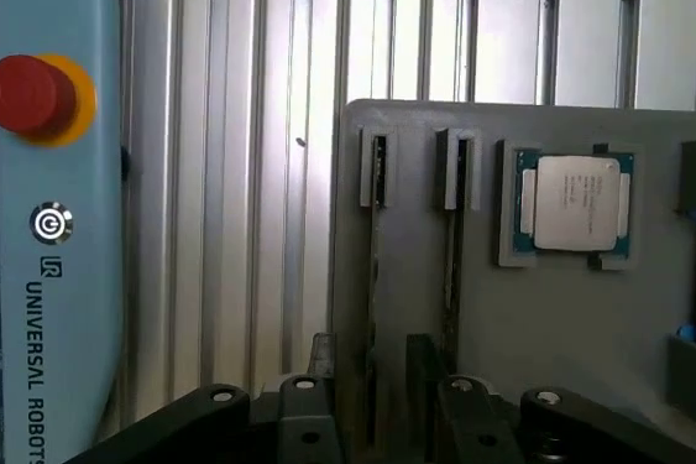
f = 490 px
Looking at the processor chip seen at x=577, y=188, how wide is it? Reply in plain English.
Roughly 3.8 centimeters.
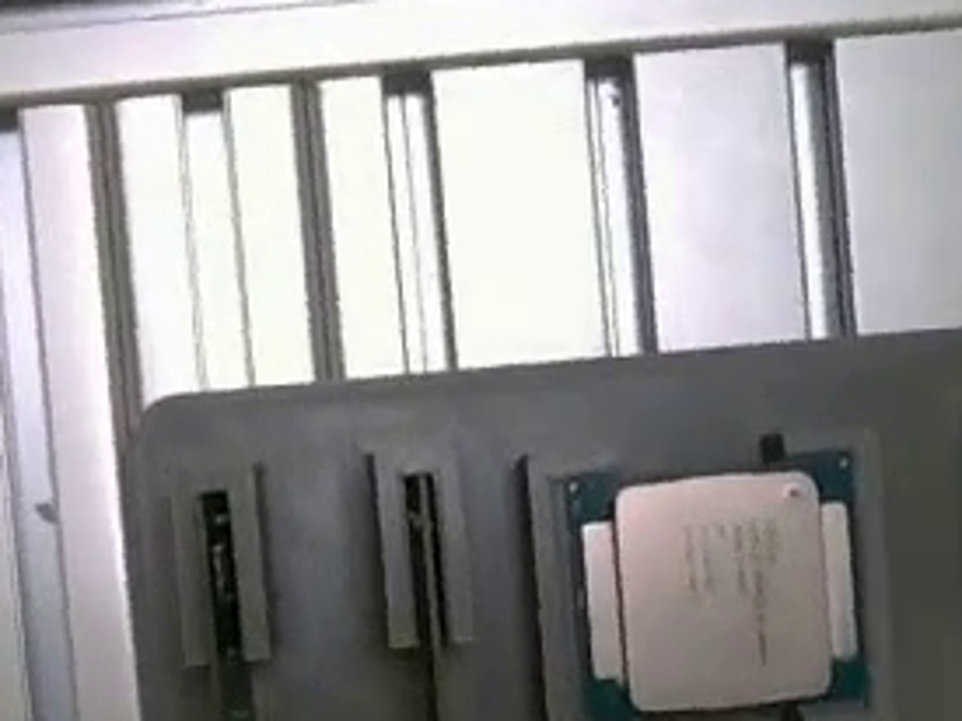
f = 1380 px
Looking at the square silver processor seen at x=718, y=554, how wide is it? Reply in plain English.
Roughly 3.8 centimeters.
